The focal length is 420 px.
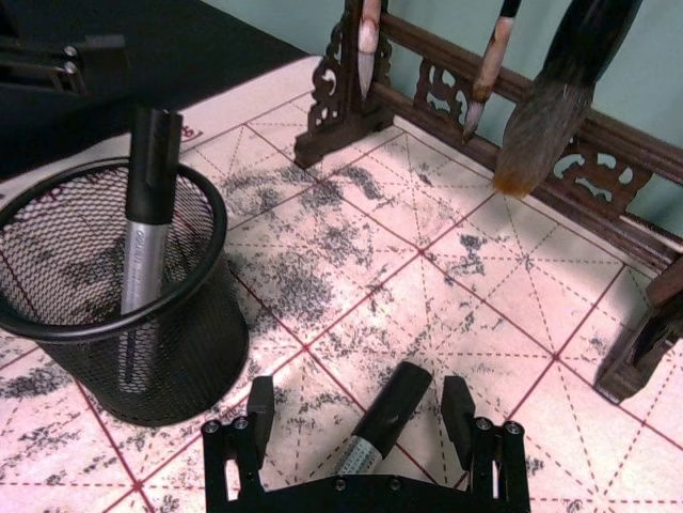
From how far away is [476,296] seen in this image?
10.16 inches

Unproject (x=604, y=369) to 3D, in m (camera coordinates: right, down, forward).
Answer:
(0.147, 0.063, 0.231)

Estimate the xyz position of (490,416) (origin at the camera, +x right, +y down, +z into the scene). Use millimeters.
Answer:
(77, 81, 212)

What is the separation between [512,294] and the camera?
26.0 cm

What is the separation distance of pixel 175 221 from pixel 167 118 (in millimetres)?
65

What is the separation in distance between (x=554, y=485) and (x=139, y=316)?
0.20m

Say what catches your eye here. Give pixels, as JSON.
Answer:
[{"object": "pen holder", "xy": [212, 229]}]

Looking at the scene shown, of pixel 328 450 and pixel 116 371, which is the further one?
pixel 328 450

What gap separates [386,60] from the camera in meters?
0.29

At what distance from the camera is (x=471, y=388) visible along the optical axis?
221 mm

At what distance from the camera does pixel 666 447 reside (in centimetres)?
20.6

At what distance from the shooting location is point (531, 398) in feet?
0.72

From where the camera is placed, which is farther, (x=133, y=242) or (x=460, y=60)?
(x=460, y=60)

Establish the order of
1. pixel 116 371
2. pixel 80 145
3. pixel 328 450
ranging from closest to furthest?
pixel 116 371, pixel 328 450, pixel 80 145

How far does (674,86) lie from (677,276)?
141mm

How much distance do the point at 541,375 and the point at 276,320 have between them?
149 mm

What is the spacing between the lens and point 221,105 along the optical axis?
379 mm

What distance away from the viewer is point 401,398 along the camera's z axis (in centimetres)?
19.9
